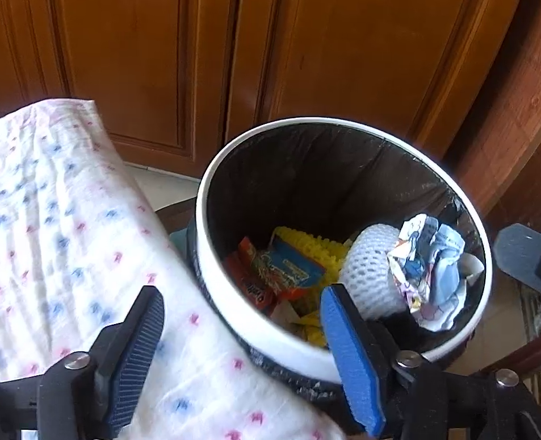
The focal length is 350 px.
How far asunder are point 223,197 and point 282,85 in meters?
0.445

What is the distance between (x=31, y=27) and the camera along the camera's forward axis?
1.836 ft

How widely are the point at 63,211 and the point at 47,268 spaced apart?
4.6cm

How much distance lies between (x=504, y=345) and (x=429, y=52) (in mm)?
757

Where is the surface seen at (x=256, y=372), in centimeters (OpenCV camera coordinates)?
(-0.6, 8.0, 17.7)

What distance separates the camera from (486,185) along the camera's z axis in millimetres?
639

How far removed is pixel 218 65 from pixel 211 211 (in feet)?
1.558

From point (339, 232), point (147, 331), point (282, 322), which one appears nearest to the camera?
point (147, 331)

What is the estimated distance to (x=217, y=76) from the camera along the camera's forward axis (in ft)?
2.038

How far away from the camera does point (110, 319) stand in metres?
0.182

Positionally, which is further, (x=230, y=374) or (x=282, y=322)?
(x=282, y=322)

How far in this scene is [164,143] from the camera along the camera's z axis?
30.43 inches

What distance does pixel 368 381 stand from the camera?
7.6cm

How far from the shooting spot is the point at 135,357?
0.087m

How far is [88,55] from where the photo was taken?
611 millimetres

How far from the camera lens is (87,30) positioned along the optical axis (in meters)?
0.567

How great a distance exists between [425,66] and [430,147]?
182 mm

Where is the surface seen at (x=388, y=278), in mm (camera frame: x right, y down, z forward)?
(79, 40, 228)

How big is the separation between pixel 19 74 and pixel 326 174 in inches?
31.82

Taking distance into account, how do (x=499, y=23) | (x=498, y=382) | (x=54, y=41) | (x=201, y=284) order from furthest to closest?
(x=54, y=41), (x=499, y=23), (x=201, y=284), (x=498, y=382)

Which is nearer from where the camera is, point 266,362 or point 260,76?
point 266,362

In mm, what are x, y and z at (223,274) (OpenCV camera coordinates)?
(-23, 28, 178)

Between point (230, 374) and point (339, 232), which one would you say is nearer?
point (230, 374)
